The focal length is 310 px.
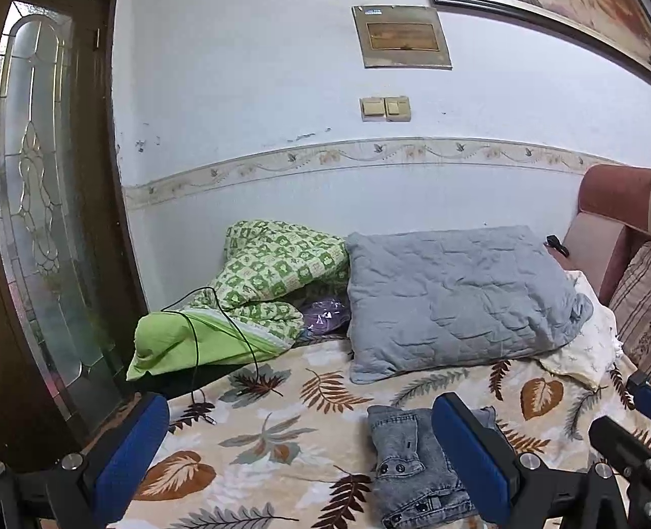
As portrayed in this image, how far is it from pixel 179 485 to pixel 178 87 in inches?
51.60

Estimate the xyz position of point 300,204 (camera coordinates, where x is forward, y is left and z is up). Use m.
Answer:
(1.091, 0.085, 0.212)

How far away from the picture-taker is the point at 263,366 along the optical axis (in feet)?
2.359

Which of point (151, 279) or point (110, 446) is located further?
point (151, 279)

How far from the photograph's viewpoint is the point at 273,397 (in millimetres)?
628

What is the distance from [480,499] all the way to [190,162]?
1.257 meters

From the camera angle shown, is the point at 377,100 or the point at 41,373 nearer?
the point at 41,373

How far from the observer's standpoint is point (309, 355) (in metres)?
0.764

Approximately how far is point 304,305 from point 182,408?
1.548 feet

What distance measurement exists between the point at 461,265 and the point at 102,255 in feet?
3.878

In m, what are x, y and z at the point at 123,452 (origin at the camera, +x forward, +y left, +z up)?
(0.063, 0.058, -0.052)

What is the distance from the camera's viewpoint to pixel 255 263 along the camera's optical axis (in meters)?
0.802

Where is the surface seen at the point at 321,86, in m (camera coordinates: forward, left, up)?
(0.989, 0.001, 0.640)

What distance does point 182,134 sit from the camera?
3.483ft

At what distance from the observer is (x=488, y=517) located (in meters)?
0.056

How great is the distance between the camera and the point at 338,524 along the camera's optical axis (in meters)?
0.313

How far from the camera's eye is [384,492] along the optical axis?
31.8cm

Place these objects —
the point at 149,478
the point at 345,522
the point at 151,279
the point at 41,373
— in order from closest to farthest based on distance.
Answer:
the point at 345,522, the point at 149,478, the point at 41,373, the point at 151,279

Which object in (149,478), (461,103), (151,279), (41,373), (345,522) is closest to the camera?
(345,522)

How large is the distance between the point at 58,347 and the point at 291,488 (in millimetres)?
840

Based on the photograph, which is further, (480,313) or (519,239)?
(519,239)

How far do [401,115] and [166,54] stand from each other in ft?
3.238

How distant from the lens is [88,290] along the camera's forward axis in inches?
33.61
